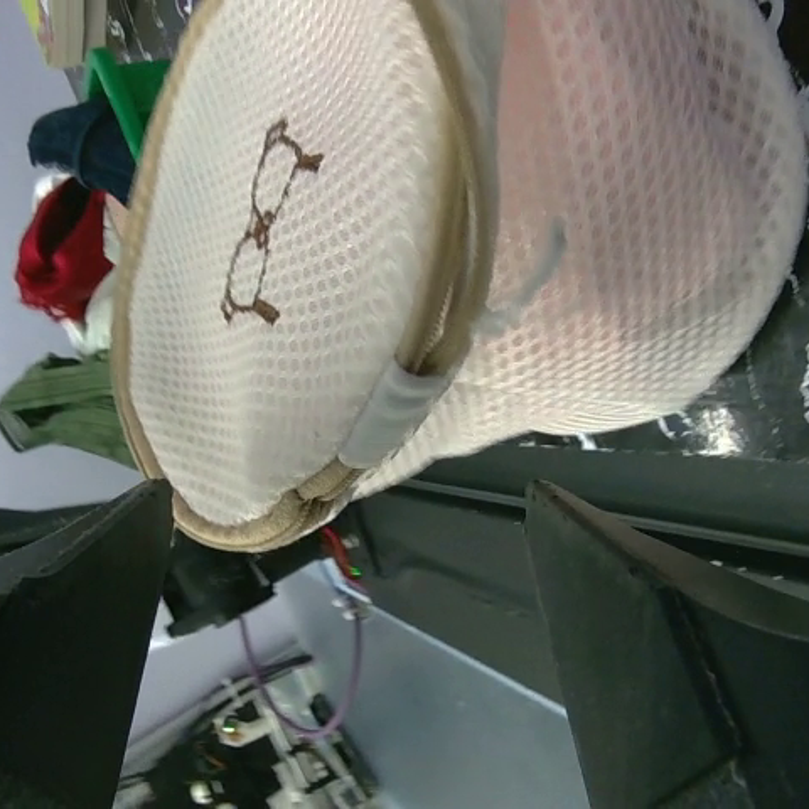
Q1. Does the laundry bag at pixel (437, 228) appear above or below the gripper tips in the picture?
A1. Above

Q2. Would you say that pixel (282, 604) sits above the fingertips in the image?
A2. No

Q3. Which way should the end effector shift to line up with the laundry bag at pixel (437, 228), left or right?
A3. Right

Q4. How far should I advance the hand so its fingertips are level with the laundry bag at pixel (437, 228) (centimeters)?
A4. About 1.5 cm

